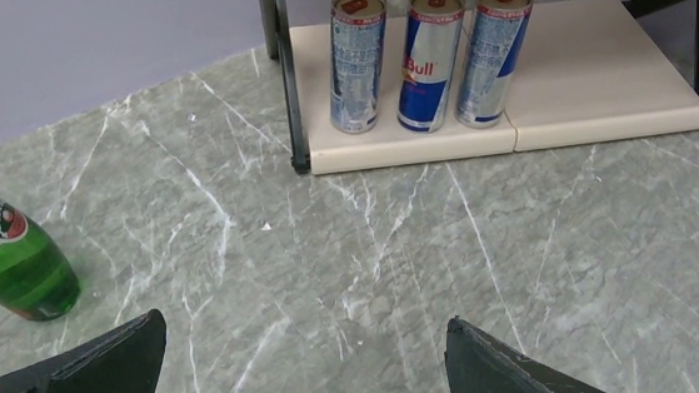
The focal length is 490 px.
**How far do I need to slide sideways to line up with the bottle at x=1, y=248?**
Left by 24.4 centimeters

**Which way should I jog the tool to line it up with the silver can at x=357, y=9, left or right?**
Right

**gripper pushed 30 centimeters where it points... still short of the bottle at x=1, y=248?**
No

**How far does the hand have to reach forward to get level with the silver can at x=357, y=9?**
Approx. 38.3 centimeters

